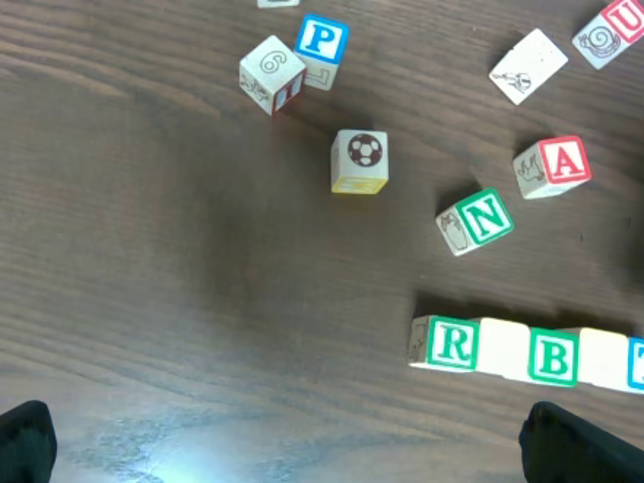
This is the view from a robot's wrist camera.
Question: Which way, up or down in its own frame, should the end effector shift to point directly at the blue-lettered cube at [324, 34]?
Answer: The gripper should go up.

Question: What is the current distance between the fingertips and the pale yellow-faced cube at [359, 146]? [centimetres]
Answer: roughly 22cm

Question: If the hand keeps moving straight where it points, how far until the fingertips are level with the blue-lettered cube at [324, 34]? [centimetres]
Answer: Estimated 26cm.

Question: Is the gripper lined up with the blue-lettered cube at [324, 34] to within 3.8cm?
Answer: Nope.

